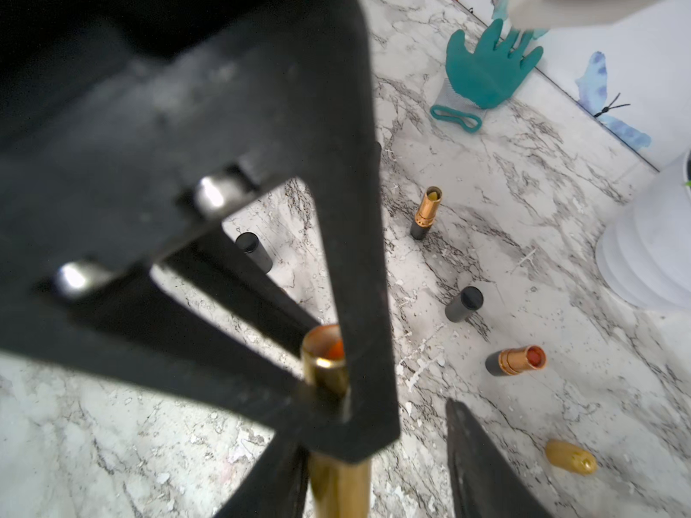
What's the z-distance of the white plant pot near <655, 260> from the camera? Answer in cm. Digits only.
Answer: 21.7
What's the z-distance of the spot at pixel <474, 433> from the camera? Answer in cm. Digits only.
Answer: 7.6
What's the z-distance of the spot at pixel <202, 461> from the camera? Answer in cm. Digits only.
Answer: 23.4
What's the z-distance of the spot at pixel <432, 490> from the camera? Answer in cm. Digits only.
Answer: 22.1
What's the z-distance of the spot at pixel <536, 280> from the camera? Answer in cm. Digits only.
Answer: 28.3
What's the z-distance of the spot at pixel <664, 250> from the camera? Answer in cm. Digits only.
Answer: 20.8
